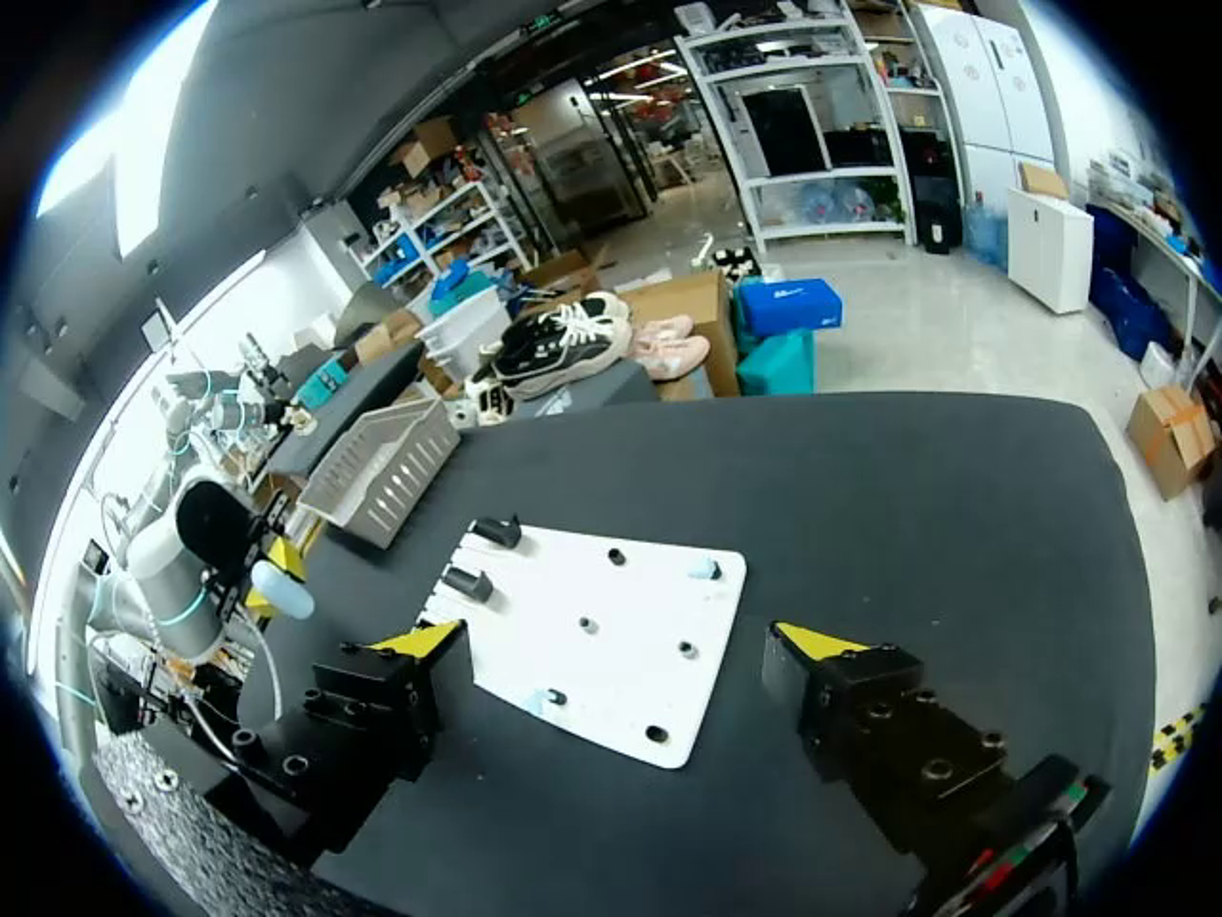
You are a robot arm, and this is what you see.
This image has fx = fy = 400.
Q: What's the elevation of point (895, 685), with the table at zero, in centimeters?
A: Relative to the table, the height of point (895, 685) is 18.2 centimetres.
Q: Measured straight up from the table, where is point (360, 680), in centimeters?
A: Relative to the table, the height of point (360, 680) is 22.0 centimetres.
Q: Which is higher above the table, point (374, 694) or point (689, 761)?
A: The one that's higher is point (374, 694).
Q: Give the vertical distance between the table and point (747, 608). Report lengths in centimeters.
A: Point (747, 608) is 0.0 centimetres above the table.
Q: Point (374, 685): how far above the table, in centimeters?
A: Measured up from the table, point (374, 685) is at 21.9 centimetres.
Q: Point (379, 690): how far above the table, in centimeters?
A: Measured up from the table, point (379, 690) is at 21.8 centimetres.
